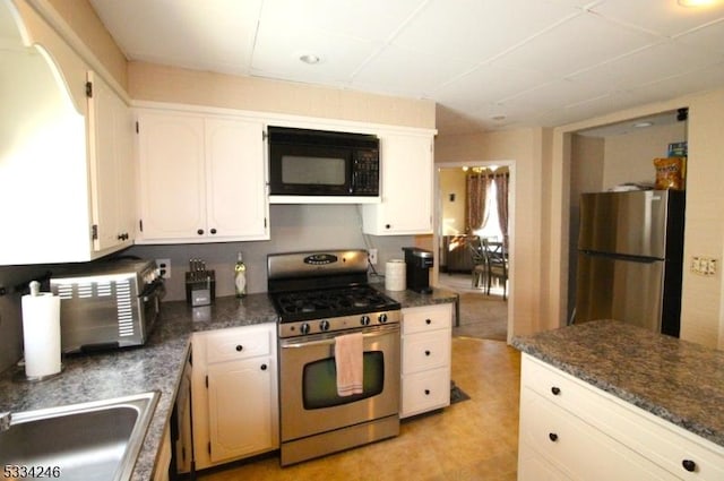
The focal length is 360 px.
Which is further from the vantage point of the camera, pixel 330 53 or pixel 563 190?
pixel 563 190

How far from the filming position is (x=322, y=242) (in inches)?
109

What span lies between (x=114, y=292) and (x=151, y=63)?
1369 millimetres

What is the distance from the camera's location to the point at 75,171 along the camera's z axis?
1386 mm

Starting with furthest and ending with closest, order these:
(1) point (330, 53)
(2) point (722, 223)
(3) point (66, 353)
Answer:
(2) point (722, 223) > (1) point (330, 53) > (3) point (66, 353)

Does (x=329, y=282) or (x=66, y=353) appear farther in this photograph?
(x=329, y=282)

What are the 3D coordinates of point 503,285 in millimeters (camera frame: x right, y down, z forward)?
(2598, 828, 6586)

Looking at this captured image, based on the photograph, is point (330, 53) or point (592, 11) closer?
point (592, 11)

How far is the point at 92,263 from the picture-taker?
1800mm

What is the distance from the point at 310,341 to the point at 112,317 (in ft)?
3.19

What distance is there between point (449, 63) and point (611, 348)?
1708 millimetres

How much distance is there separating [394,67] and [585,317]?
2977 millimetres

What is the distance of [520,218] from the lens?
12.8 ft

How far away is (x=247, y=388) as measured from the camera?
206 cm

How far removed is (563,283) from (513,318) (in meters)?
0.64

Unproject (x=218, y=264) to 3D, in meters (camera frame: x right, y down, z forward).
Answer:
(-0.99, 0.17, 2.50)

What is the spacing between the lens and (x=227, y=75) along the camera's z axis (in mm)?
2260

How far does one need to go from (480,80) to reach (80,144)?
2.25 metres

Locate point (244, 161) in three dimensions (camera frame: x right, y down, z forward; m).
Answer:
(-0.74, -0.50, 2.28)

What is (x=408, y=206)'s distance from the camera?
2.75 meters

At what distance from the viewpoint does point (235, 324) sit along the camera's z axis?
2002mm

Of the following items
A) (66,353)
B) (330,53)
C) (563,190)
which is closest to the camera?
(66,353)

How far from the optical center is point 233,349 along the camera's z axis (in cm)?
202
